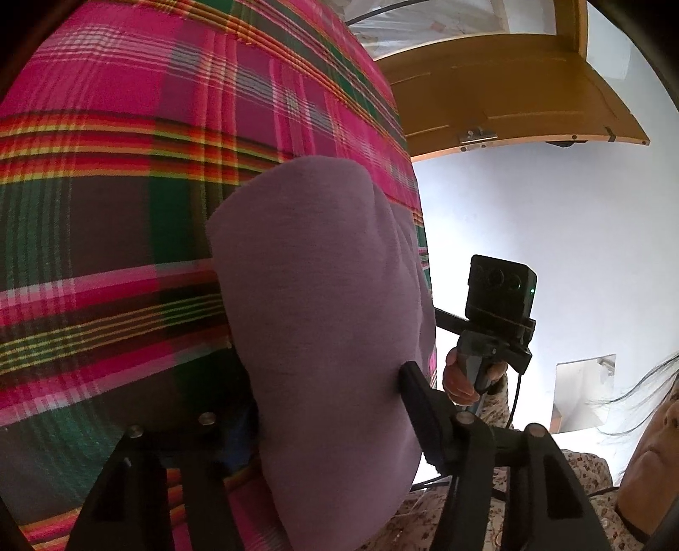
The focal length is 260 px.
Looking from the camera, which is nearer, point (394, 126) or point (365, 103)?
point (365, 103)

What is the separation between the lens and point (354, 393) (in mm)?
98

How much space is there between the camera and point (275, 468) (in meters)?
0.087

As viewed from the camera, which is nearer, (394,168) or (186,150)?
(186,150)

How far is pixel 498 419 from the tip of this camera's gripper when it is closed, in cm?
28.6

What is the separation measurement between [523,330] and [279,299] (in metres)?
0.252

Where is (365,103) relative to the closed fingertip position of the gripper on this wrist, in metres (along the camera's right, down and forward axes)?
(0.037, -0.291, 0.142)

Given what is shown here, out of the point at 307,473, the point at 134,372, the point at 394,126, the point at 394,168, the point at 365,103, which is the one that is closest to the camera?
the point at 134,372

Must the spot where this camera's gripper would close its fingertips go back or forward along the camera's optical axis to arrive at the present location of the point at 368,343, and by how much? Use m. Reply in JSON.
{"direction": "back", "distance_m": 0.028}

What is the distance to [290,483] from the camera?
87 millimetres

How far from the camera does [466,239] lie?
1.163m

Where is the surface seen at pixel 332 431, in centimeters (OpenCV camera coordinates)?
(-0.2, 5.3, 9.3)

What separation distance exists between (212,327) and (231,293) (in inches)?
0.70

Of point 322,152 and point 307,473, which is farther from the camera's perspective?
point 322,152

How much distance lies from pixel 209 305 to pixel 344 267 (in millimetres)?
54

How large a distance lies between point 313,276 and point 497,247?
129.0 cm

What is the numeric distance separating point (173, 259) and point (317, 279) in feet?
0.176

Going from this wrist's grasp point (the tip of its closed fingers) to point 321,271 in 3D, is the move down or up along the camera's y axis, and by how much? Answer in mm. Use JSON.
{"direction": "up", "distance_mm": 44}

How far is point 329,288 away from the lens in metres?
0.093

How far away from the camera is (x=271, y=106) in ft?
0.409

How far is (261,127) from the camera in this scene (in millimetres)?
119

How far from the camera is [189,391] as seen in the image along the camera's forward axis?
0.081 m

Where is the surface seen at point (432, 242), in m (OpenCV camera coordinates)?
(0.489, -0.284, 1.259)

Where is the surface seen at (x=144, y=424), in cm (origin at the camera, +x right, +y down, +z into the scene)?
(-6.6, 4.4, 6.2)

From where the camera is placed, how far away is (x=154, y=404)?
68 millimetres

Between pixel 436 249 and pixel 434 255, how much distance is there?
1.30 inches

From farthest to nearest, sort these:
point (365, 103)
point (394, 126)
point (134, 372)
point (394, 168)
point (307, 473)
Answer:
point (394, 126) → point (394, 168) → point (365, 103) → point (307, 473) → point (134, 372)
